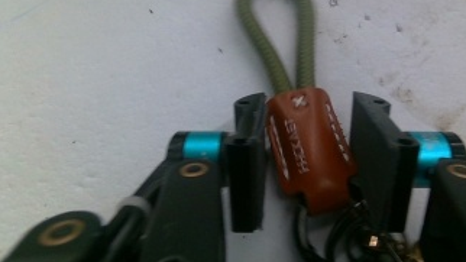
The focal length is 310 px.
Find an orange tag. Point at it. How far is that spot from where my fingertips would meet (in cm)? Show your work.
Where the fingertips would meet: pixel (309, 135), depth ~ 11.2 cm
Orange tag: pixel (316, 164), depth ~ 8.6 cm
Ahead = object depth - fingertip depth = 8.6 - 11.2 = -2.6 cm
Right of the fingertips ~ -0.1 cm
Down from the fingertips ~ 0.7 cm
Straight-line distance = sqrt(ahead**2 + right**2 + down**2) = sqrt((-2.6)**2 + (-0.1)**2 + 0.7**2) = 2.7 cm
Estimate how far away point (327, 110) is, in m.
0.094
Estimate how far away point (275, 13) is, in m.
0.135
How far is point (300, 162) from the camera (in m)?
0.088
